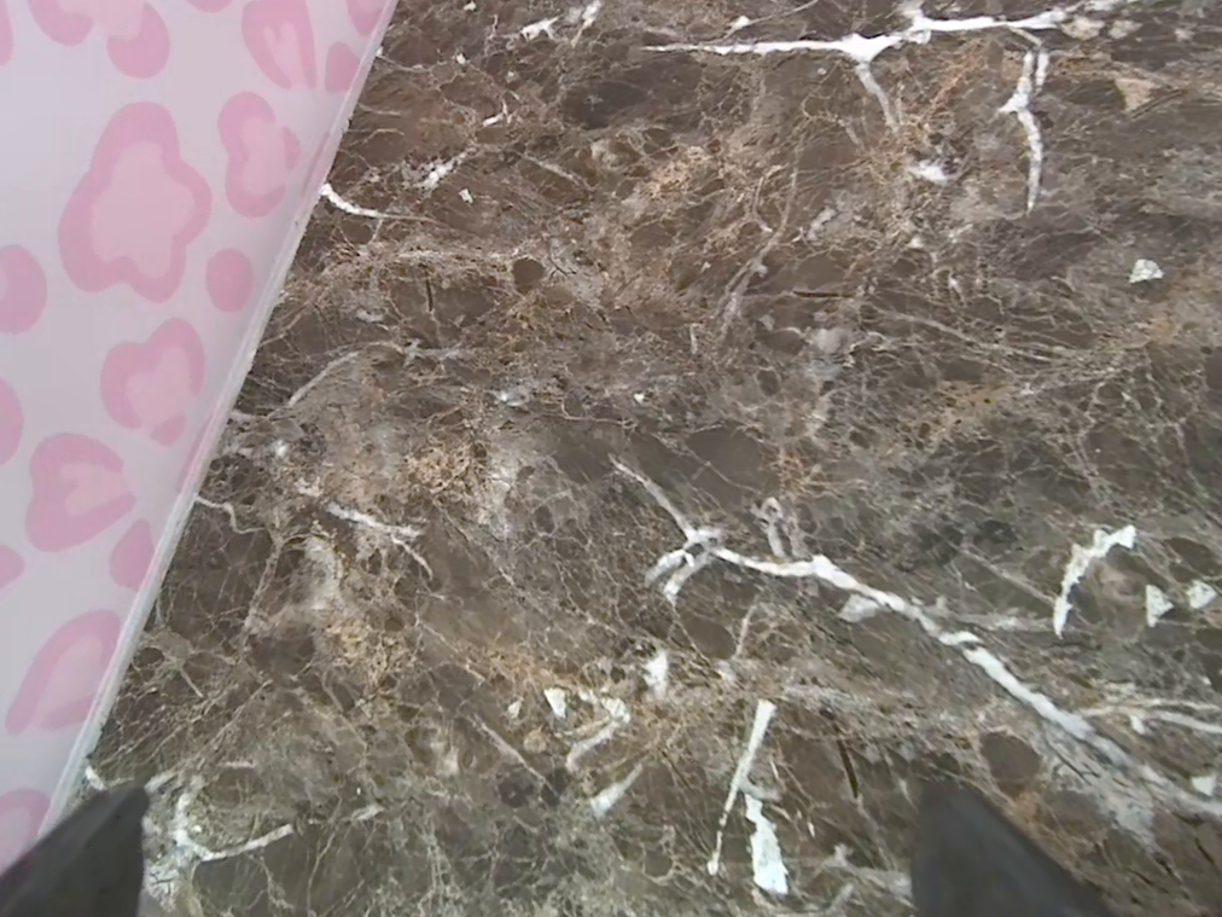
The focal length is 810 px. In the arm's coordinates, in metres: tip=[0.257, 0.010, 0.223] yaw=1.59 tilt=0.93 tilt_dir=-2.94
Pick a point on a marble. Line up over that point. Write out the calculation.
Marble: at (1000, 280)
Where the gripper would land: (678, 794)
Gap right in the image: about 0.137 m
Gap up in the image: about 0.166 m
Image right, in the arm's axes = (cos(yaw), sin(yaw)) = (cos(1.59), sin(1.59)) = (-0.019, 1.000)
Image up, in the arm's axes = (-sin(yaw), cos(yaw)) = (-1.000, -0.019)
Move = gap right * image right + gap up * image up = 0.137 * (-0.019, 1.000) + 0.166 * (-1.000, -0.019) = (-0.169, 0.134) m
Target = tip + move = (0.257, 0.010) + (-0.169, 0.134) = (0.088, 0.144) m
Length of the move = sqrt((-0.169)^2 + 0.134^2) = 0.216 m
Lined up to begin with (within 0.02 m)? 0.216 >= 0.02, so no
